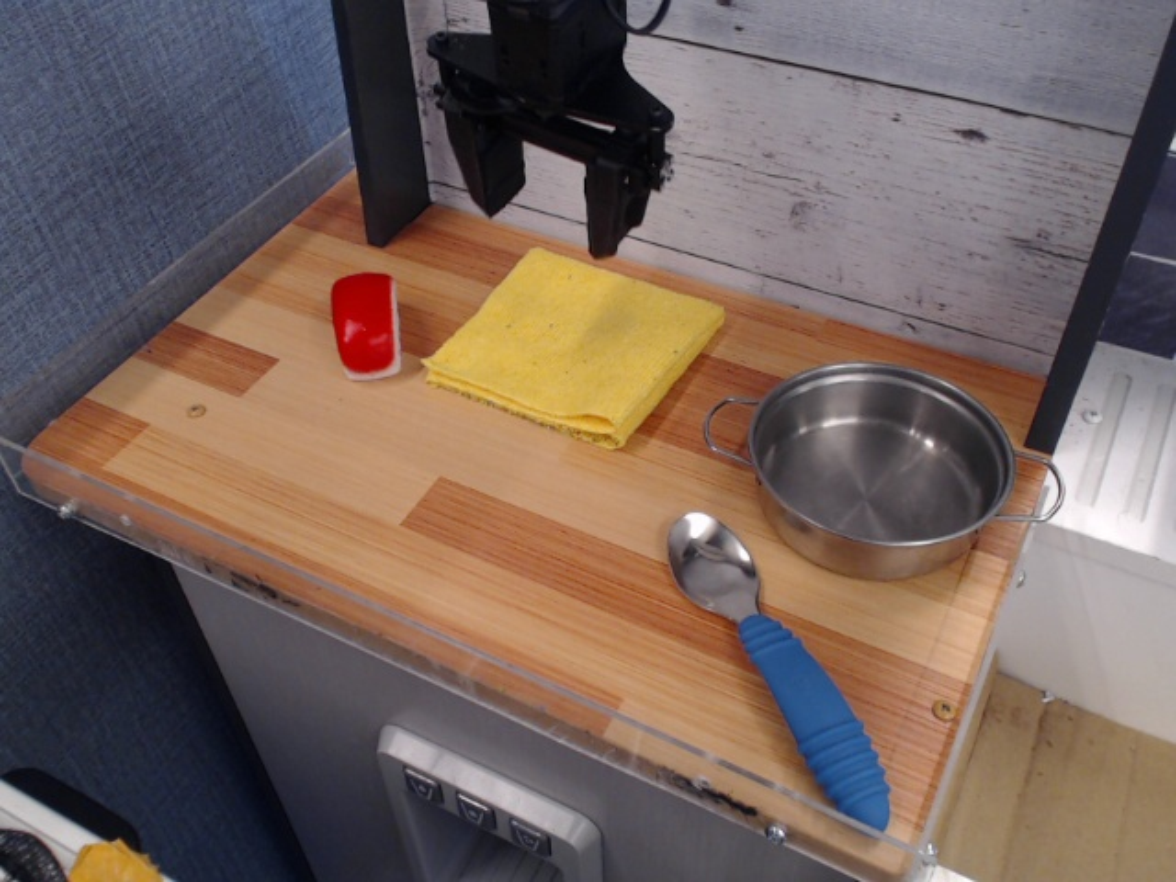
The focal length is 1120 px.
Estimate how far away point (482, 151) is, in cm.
43.0
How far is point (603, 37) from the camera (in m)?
0.393
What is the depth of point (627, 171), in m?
0.396
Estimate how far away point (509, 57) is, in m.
0.384
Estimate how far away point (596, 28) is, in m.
0.386
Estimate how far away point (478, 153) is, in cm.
42.9
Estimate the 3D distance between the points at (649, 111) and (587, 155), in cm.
3.3
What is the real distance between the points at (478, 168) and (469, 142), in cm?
1.2
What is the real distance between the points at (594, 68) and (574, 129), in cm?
2.3
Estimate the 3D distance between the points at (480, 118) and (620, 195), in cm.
6.5
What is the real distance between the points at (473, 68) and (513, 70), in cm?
2.4
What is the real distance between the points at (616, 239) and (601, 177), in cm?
3.1
